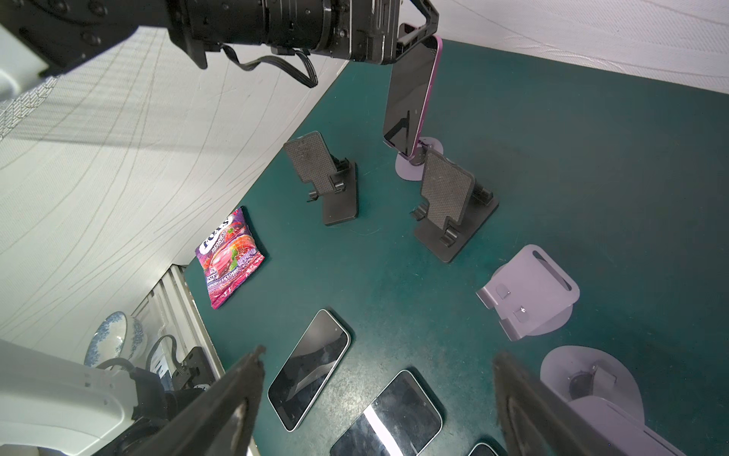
[request] Relative to the purple-rimmed phone, is the gripper positioned on the left or the right in this image?
[reply] left
[request] Is the phone stand at [330, 173] offset to the left relative to the end effector? True or false?
[reply] True
[request] In this photo, which way must the phone stand at [330, 173] travel vertically to reach the purple-rimmed phone: up or down?
[reply] up
[request] If the gripper travels 200 mm the way it's pointing, do its fingertips pass the point level with the purple-rimmed phone? True or false?
[reply] False
